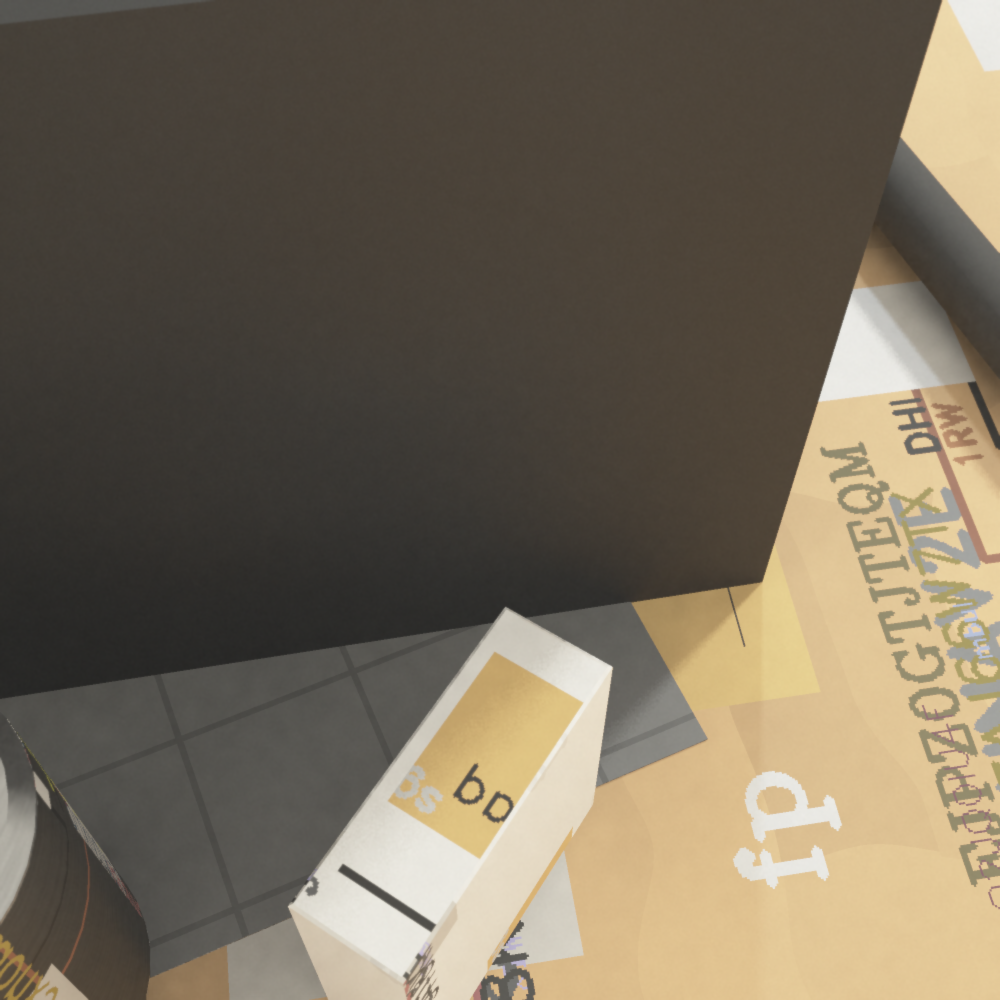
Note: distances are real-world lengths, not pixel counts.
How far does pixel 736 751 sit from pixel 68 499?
0.622 ft

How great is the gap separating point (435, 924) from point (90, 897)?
3.07 inches

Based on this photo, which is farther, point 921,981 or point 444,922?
point 921,981

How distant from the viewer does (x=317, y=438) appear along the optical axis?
317 millimetres

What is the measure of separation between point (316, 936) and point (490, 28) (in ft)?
0.59

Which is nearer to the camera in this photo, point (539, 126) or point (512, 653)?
point (539, 126)

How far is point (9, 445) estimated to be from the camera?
0.30m

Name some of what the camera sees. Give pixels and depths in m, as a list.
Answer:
- box [460, 824]: 0.285 m

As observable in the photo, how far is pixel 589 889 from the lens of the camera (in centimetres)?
36.3

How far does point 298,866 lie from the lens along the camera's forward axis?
1.200 feet

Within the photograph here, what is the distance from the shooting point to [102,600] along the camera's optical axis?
35.8 centimetres

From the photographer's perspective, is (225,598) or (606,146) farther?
(225,598)

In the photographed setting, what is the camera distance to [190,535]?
13.41 inches

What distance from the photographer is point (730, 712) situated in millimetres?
390

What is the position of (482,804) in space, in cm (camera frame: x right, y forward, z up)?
(-0.4, 28.7, -6.3)

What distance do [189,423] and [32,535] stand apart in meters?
0.06

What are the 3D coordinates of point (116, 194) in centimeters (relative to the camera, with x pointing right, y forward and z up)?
(-6.8, 24.7, 5.4)

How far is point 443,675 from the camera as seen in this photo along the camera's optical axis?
0.40 m
